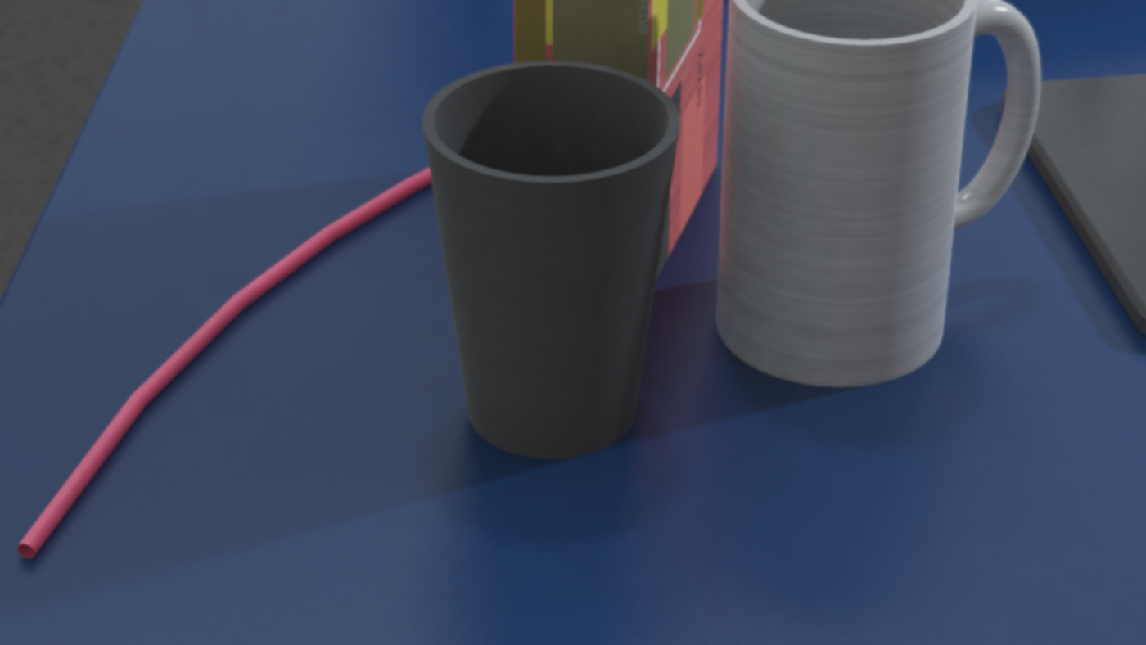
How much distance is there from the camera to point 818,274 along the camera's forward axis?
67.0 centimetres

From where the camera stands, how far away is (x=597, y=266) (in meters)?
0.621

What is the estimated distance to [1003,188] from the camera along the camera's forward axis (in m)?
0.721

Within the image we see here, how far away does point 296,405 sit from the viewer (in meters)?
0.681

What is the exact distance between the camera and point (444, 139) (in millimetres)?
641

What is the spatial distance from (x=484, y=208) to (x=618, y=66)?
9.0 centimetres

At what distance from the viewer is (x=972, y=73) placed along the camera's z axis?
85.6 cm

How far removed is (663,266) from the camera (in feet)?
2.438

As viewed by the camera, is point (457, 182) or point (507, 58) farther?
point (507, 58)

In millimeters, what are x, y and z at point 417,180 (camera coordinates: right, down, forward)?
(-50, -46, 781)

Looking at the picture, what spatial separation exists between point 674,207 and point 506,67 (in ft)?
0.355

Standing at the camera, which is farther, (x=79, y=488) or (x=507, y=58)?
(x=507, y=58)

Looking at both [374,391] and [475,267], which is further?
[374,391]

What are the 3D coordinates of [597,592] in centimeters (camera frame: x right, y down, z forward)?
(0.6, 6.9, 61.2)

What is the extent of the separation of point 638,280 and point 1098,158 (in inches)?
8.71

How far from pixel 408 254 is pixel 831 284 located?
147 mm

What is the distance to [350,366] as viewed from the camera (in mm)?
698
